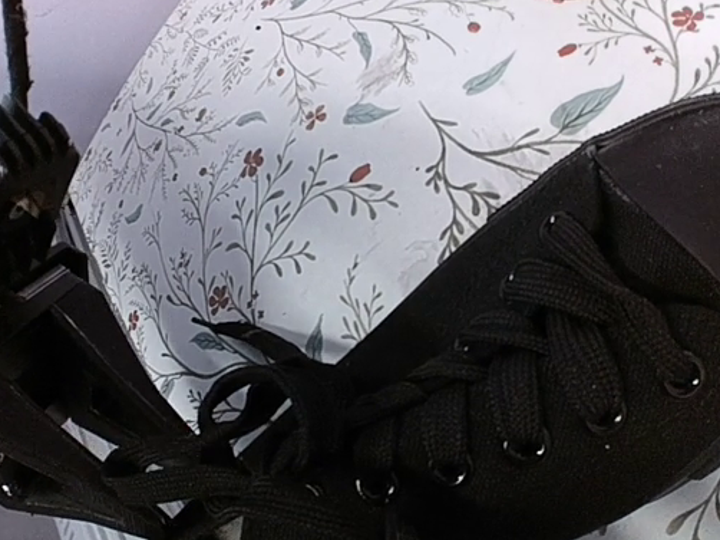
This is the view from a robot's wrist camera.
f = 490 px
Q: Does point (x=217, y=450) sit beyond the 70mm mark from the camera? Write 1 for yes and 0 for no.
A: 1
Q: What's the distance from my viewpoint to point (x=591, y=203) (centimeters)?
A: 10.2cm, roughly.
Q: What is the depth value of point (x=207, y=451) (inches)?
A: Depth: 4.3in.
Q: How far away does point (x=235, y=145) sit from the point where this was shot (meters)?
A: It's 0.279m away.
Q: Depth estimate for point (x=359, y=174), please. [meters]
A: 0.208m from the camera.
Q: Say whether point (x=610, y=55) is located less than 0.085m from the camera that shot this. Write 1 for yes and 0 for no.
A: 0
